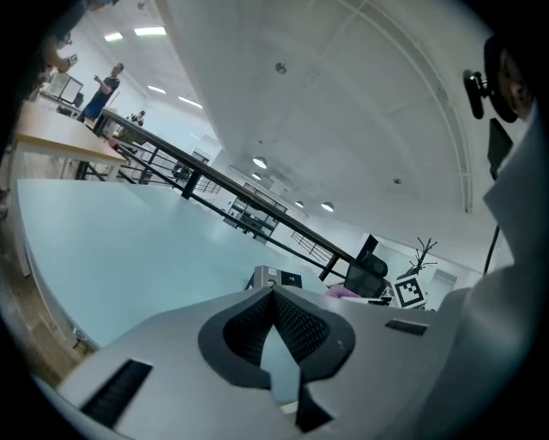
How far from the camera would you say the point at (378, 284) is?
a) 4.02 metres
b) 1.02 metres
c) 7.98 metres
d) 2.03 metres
b)

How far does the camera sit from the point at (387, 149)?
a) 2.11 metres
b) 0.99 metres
a)

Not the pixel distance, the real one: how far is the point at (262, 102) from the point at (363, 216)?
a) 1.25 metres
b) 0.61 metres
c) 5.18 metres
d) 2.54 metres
c)

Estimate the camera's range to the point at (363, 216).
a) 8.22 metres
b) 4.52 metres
b)

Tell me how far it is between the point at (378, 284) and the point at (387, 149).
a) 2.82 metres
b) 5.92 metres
a)

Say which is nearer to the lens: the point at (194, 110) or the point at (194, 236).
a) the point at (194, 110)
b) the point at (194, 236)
b)

